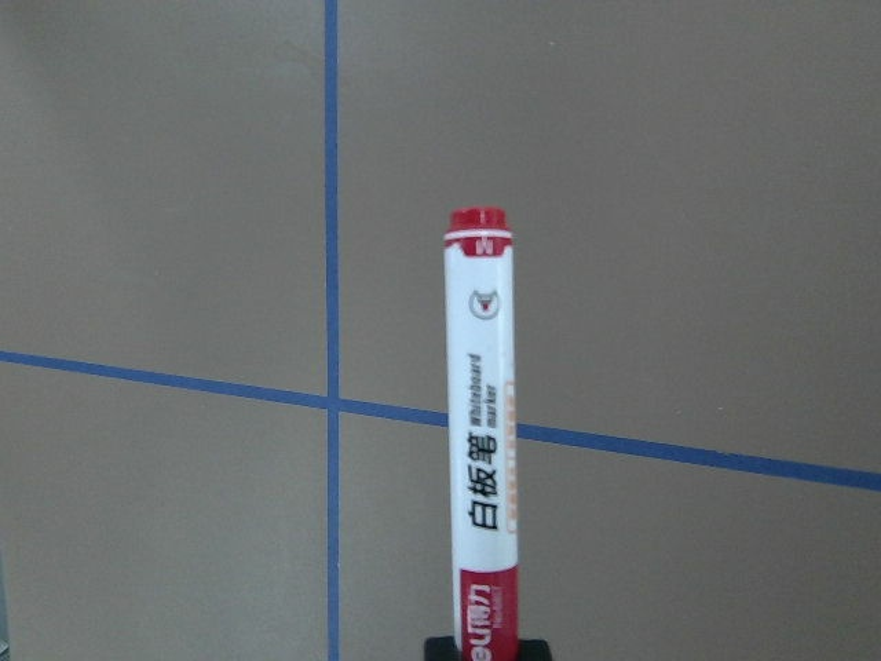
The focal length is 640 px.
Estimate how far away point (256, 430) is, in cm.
50.7
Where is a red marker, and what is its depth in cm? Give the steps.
Location: (478, 455)
Edges: (449, 434), (515, 433)
Span in the image = √((515 - 449)² + (434 - 433)²) = 66 px
True span ≈ 1.4 cm
Distance = focal length · true span / span in the image = 640 · 1.4 / 66 = 13.6 cm
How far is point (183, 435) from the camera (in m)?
0.537
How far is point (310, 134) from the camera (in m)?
0.450
